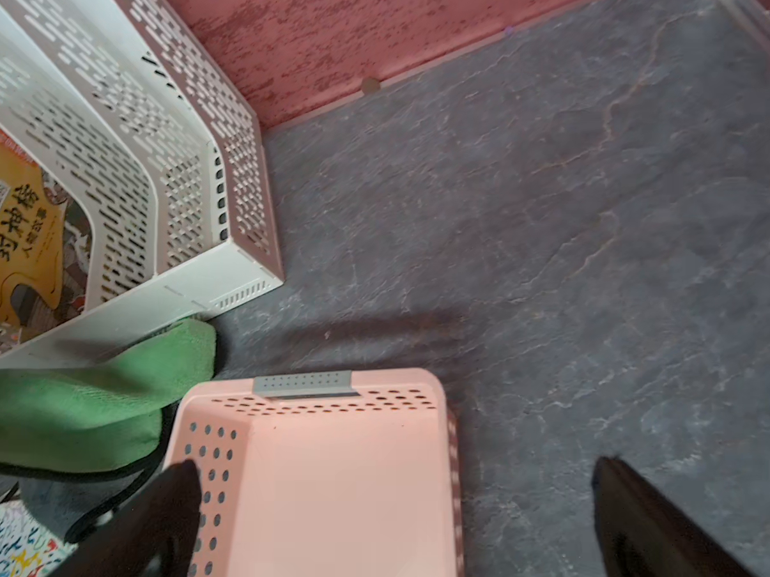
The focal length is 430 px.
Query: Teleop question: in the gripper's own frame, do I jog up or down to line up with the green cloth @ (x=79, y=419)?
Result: Move down.
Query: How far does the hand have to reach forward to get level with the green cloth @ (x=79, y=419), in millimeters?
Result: Approximately 195 mm.
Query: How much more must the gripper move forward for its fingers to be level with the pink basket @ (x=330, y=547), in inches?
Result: 5.2 in in the pointing direction.
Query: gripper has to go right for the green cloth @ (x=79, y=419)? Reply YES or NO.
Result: NO.
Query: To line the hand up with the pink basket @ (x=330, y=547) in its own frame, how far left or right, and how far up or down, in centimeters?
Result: You'd move 4.6 cm to the left and 25.0 cm down.
